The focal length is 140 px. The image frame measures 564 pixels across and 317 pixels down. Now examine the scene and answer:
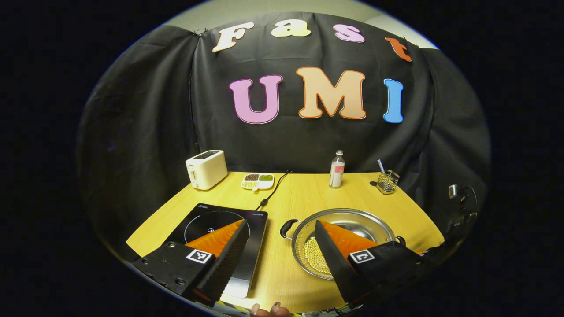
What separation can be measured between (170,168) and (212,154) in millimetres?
313

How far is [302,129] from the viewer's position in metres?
0.683

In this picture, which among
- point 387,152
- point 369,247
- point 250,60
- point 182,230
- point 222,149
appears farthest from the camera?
point 222,149

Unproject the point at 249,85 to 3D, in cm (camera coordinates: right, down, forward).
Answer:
(-17.6, -45.6, 62.7)

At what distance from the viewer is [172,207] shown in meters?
0.444

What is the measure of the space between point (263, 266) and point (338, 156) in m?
0.536

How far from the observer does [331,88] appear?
0.559 meters

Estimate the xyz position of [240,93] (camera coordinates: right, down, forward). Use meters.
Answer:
(-0.225, -0.420, 0.651)

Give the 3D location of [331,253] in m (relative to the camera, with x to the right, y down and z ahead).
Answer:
(0.040, 0.087, 0.089)

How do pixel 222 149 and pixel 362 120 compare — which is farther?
pixel 222 149

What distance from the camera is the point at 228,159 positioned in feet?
2.726

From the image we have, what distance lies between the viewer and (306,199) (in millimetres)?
534

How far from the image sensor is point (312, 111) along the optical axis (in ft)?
2.047

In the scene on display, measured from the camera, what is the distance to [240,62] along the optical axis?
22.59 inches

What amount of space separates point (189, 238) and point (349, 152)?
791 millimetres

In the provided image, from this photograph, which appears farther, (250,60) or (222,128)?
(222,128)

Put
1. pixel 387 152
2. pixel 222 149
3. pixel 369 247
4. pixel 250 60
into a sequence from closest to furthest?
pixel 369 247 → pixel 250 60 → pixel 387 152 → pixel 222 149

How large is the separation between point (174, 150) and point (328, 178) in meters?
0.898

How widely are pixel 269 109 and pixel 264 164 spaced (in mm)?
349

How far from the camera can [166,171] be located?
0.605m

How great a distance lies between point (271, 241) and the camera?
0.337 meters

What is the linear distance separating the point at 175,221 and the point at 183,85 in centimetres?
87.5
